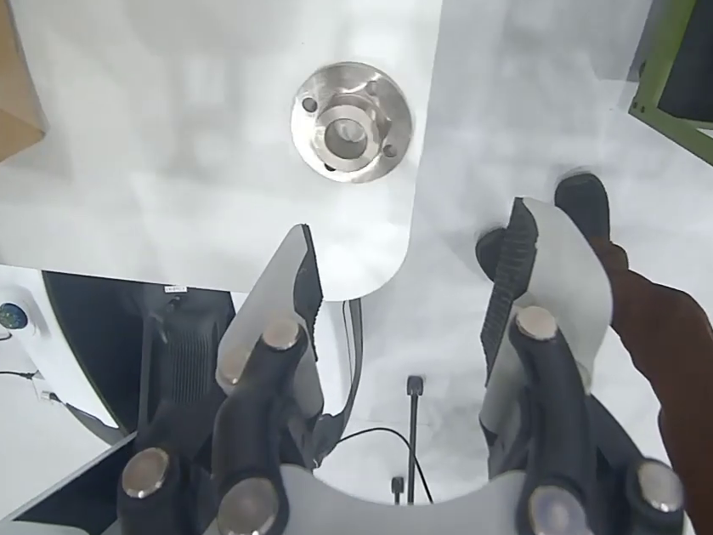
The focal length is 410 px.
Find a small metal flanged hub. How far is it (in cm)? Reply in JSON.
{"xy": [349, 114], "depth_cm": 17.2}
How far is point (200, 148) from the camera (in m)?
0.205
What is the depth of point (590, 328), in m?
0.084
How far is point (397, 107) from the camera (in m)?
0.187
